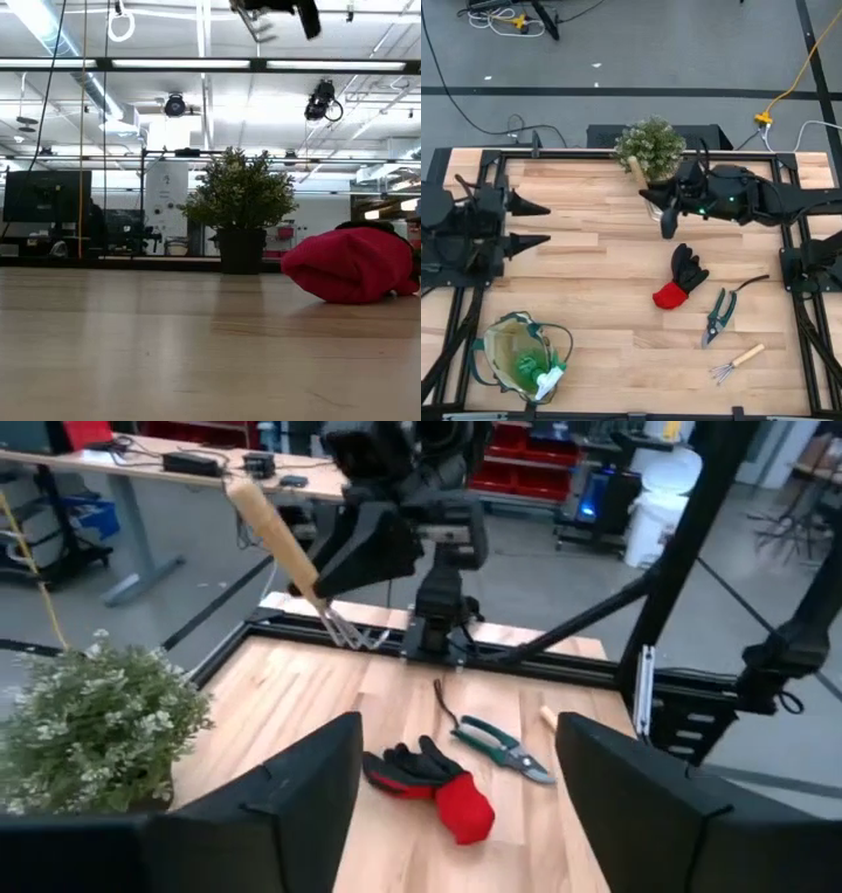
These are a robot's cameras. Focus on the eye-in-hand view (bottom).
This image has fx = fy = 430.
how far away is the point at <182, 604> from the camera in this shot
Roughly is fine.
around 2.58m

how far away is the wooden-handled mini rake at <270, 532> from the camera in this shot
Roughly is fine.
around 0.25m

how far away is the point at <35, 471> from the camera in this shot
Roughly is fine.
around 2.34m

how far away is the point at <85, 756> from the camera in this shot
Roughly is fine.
around 0.38m

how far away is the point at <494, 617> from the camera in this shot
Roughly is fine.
around 2.82m

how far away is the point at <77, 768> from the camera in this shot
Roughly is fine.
around 0.38m

